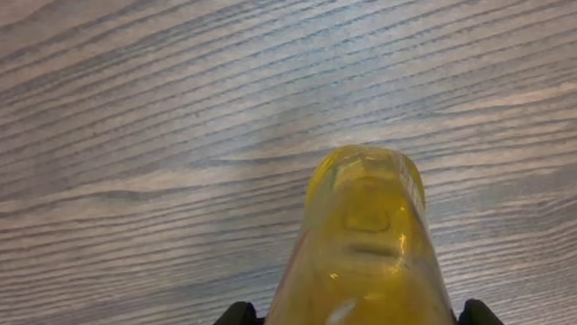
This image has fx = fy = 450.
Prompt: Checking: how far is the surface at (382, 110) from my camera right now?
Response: 27.7 cm

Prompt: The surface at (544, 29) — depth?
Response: 26.9 cm

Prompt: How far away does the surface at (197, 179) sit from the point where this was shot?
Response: 28.4 cm

